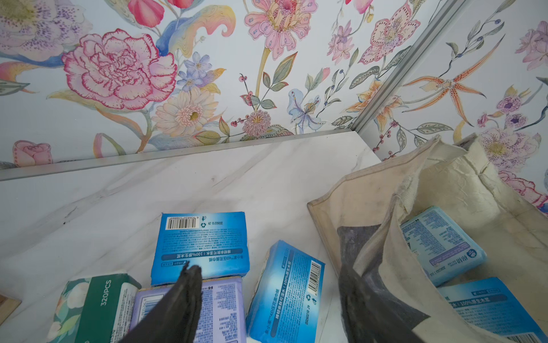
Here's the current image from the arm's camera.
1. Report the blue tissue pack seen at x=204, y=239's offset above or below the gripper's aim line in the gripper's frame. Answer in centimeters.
Move 13.4 cm down.
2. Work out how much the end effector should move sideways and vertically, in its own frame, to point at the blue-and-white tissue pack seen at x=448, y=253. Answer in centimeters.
Move 29.8 cm right and 17.9 cm down.
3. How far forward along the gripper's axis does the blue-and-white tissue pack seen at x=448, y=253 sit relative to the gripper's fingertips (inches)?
6.5 in ahead.
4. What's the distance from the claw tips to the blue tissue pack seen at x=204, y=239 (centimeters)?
22.4 cm away.
